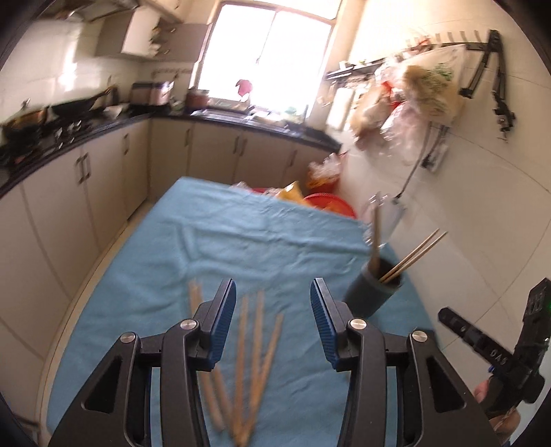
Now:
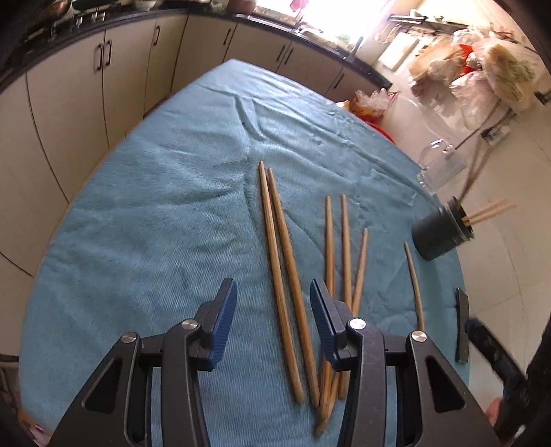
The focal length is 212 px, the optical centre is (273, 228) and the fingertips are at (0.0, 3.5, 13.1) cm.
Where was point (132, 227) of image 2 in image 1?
[117, 327]
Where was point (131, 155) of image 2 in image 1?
[111, 284]
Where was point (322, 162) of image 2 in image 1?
[246, 265]
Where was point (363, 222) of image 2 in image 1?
[279, 307]
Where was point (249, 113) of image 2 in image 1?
[187, 237]
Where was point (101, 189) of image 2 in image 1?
[97, 305]
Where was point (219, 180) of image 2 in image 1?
[165, 297]
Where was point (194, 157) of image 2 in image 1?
[149, 283]
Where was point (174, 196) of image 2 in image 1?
[139, 309]
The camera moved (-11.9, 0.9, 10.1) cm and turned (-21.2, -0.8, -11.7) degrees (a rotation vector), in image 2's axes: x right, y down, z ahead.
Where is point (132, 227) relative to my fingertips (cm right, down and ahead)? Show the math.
Same point in image 1: (117, 327)
Lens distortion: too large to triangulate
Estimated depth ≈ 14.1 cm
Right of the camera ≈ -11.2 cm
Down from the camera ≈ -0.1 cm
Offset = (right, down, depth) - fingertips = (-11.2, -0.1, 14.1) - (0.0, 3.5, 13.1) = (-11.2, -3.6, 1.0) cm
Is that point where the fingertips would close? no
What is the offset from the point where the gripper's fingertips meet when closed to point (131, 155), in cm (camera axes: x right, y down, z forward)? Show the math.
Same point in image 1: (111, 284)
Lens distortion: too large to triangulate
Estimated depth ≈ 16.9 cm
Right of the camera ≈ -14.3 cm
Down from the camera ≈ -7.4 cm
Offset = (right, down, depth) - fingertips = (-14.3, -7.4, 16.9) - (0.0, 3.5, 13.1) = (-14.3, -10.9, 3.8) cm
Is that point where the fingertips would close? no
